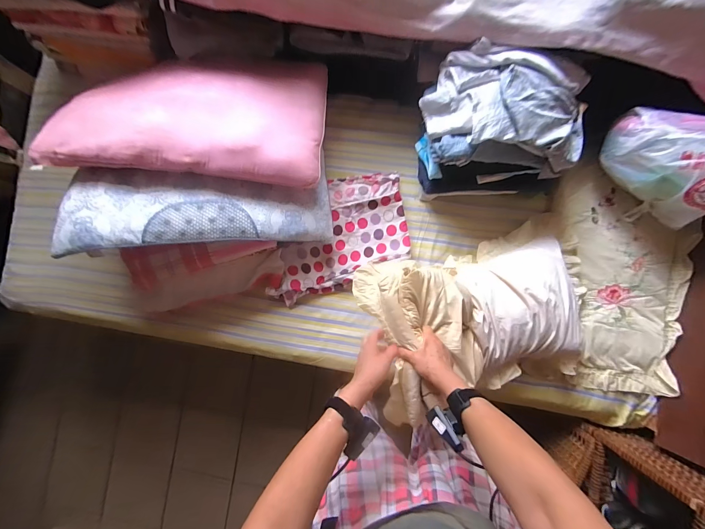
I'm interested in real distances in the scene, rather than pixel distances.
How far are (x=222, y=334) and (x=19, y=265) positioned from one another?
708 millimetres

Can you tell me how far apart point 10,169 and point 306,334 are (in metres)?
1.024

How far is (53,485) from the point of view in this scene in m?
1.316

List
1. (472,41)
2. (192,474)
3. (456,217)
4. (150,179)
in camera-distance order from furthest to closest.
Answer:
(192,474), (456,217), (150,179), (472,41)

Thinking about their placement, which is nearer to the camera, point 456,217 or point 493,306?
point 493,306

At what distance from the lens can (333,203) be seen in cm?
85.2

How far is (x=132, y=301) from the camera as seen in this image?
84.0 cm

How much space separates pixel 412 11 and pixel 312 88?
0.285m

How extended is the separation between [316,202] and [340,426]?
1.765ft

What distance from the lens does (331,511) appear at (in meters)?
0.546

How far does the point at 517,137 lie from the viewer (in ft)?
2.106

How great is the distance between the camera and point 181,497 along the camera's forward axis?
4.234 feet

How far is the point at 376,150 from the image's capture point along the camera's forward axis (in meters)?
0.904

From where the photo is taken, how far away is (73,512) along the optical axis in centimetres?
133.0

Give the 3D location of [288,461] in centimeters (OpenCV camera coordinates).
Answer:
(-8.9, 27.6, 41.9)

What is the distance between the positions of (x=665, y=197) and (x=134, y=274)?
4.136 feet

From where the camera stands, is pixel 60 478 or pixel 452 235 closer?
pixel 452 235

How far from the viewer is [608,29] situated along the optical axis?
58.4cm

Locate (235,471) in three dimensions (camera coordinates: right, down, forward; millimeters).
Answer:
(-501, 887, 1280)

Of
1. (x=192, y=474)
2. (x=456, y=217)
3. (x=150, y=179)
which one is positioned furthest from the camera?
(x=192, y=474)

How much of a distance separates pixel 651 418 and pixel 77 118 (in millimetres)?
1568

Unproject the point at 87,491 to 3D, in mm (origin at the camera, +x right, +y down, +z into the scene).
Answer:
(-1191, 1021, 1345)

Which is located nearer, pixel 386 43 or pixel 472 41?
pixel 472 41
